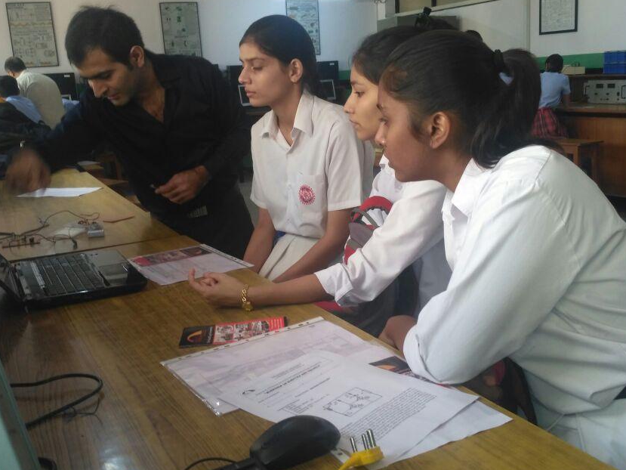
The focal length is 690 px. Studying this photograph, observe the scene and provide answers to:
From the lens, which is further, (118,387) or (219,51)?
(219,51)

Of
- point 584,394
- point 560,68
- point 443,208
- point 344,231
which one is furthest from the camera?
point 560,68

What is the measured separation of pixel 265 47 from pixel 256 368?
3.64 feet

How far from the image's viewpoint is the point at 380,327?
1632 millimetres

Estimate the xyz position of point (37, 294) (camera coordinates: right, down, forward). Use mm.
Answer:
(-609, 131, 1531)

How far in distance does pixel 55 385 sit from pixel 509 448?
0.72 m

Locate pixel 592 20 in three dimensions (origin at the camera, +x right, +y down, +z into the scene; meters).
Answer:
(3.04, -2.33, 7.37)

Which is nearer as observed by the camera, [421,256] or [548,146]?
[548,146]

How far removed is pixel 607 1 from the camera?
7.17 meters

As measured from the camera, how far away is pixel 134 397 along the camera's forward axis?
41.9 inches

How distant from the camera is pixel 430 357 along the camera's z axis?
3.36ft

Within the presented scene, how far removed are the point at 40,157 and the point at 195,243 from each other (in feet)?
2.30

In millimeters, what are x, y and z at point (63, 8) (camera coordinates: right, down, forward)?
(-3695, -3355, 10229)

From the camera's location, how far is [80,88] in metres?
9.95

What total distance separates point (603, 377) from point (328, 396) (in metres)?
0.42

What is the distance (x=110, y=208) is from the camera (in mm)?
2671

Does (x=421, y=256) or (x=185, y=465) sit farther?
(x=421, y=256)

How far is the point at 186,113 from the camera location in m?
2.34

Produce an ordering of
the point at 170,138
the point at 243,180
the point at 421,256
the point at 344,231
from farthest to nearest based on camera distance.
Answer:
the point at 243,180, the point at 170,138, the point at 344,231, the point at 421,256

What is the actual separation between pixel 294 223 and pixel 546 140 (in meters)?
0.98

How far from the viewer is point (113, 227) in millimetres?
2333

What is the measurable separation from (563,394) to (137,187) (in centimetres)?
183

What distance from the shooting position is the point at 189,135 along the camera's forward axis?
238cm
